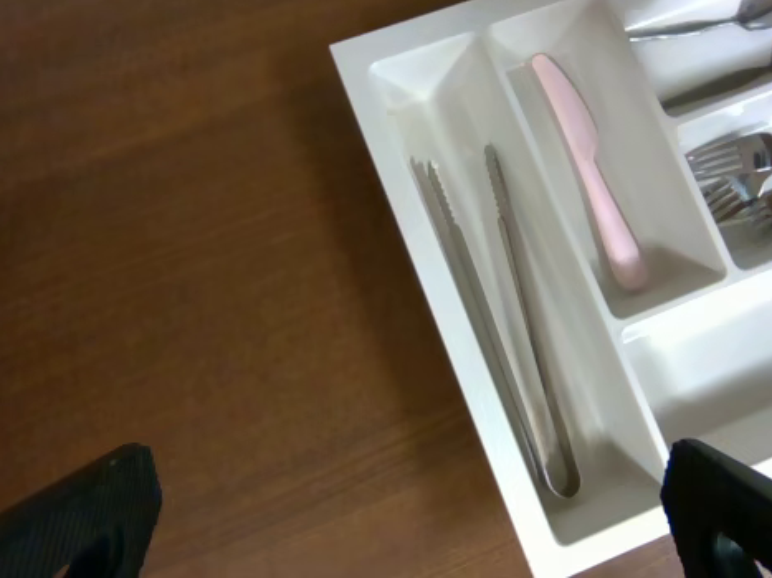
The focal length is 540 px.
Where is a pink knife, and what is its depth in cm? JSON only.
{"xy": [569, 106], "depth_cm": 37.1}
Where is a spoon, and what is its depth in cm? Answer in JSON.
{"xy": [771, 9], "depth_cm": 38.2}
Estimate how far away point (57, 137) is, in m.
0.365
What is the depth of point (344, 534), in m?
0.333
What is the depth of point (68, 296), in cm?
34.9
